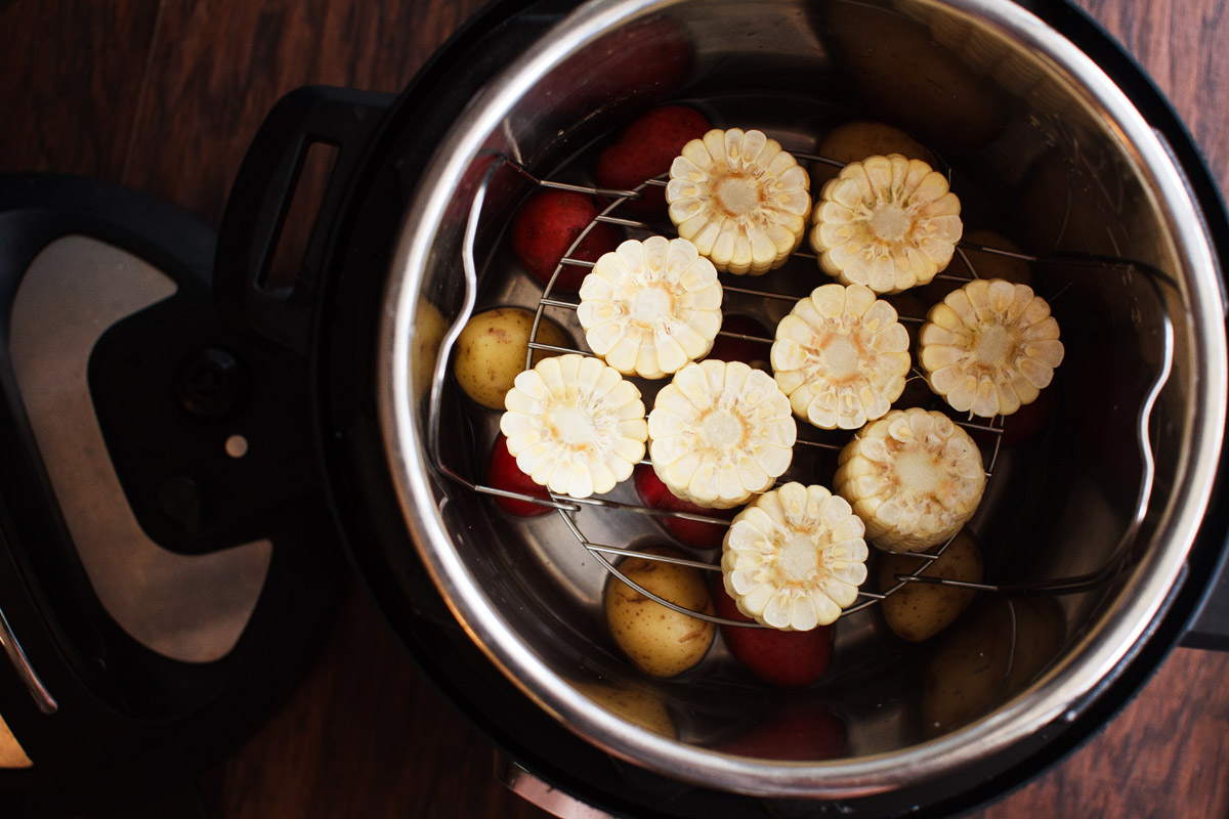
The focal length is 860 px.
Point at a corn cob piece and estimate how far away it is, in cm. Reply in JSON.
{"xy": [574, 425], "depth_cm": 28.9}
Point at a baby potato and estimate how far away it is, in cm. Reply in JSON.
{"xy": [658, 621], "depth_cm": 29.9}
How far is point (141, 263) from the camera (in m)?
0.36
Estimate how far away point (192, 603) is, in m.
0.35
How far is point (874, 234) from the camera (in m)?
0.30
